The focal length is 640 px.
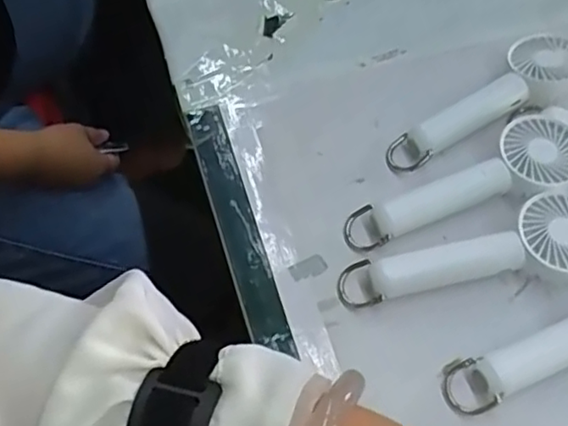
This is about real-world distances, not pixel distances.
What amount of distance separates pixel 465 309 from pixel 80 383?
237 millimetres

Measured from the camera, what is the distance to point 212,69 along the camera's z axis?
0.493 metres

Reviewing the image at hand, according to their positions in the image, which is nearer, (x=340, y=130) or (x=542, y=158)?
(x=542, y=158)

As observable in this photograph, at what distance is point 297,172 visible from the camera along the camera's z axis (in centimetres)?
44.8

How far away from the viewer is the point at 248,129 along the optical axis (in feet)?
1.524

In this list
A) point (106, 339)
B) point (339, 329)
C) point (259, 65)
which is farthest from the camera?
point (259, 65)

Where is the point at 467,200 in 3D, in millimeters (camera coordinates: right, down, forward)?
(120, -8, 422)

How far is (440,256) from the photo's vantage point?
0.397m

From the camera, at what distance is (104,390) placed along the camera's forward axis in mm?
273

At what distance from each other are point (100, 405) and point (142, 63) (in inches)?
26.65

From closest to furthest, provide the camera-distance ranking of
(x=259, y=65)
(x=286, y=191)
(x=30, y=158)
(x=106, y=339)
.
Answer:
(x=106, y=339), (x=286, y=191), (x=259, y=65), (x=30, y=158)

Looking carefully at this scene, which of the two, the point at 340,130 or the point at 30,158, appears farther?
the point at 30,158

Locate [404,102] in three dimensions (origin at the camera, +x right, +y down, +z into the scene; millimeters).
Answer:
(91, -83, 484)

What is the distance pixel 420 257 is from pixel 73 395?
21.8 cm

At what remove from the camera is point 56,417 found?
10.62 inches

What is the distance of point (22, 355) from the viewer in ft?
0.944

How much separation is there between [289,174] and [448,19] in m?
0.207

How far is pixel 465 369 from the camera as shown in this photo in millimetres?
373

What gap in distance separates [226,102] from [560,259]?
0.828 ft

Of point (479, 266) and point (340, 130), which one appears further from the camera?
point (340, 130)

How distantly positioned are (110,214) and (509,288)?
0.441 metres

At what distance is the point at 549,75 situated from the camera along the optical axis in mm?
456

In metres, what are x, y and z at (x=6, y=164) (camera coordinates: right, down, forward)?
(-0.252, -0.044, 0.581)
